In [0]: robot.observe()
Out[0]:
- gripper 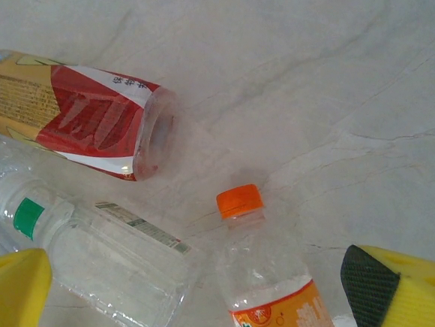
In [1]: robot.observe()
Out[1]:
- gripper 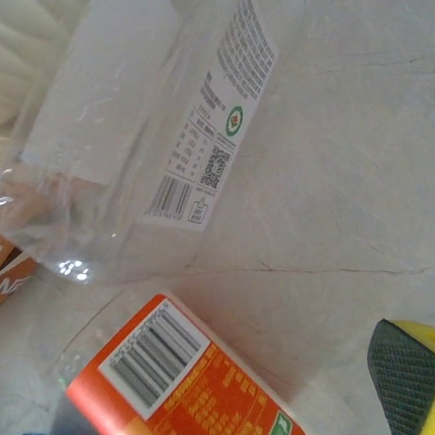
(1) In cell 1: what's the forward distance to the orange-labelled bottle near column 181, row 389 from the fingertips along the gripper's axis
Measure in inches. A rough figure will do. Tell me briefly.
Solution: The orange-labelled bottle near column 181, row 389 is 1 in ahead.
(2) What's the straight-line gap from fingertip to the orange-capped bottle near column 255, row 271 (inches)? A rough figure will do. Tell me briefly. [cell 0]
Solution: The orange-capped bottle near column 255, row 271 is 4 in away.
